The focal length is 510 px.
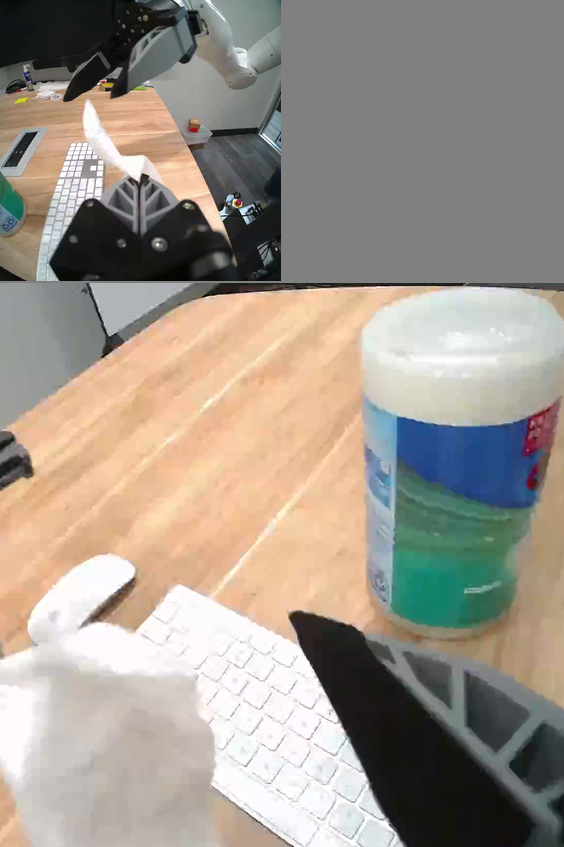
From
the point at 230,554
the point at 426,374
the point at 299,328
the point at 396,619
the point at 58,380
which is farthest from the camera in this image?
the point at 58,380

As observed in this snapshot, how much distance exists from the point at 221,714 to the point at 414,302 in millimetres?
290

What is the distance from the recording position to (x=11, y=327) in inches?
66.80

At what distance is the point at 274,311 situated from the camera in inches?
32.95

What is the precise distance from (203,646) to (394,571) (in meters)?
0.15

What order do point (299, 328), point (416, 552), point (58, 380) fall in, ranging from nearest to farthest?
point (416, 552)
point (299, 328)
point (58, 380)

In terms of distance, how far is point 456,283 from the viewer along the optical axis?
93.93 inches

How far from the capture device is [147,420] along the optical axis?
0.66 metres

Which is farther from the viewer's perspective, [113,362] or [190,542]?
[113,362]

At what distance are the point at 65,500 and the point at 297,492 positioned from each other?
10.70 inches

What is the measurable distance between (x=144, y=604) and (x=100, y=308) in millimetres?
1804

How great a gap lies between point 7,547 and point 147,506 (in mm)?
167

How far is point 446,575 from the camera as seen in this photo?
34.0 centimetres

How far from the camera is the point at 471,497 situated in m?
0.29

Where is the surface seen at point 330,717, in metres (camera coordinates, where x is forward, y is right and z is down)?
(0.354, 0.033, 0.100)

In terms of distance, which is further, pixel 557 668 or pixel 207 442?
pixel 207 442

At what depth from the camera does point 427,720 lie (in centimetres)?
8.0

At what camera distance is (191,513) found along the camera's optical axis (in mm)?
517

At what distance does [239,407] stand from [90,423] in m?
0.22

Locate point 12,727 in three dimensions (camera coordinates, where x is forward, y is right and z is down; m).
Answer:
(0.142, -0.079, 0.052)

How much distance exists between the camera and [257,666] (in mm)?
383

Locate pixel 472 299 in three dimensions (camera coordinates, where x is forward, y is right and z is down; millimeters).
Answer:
(280, 111, -144)

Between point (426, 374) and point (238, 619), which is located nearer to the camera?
point (426, 374)
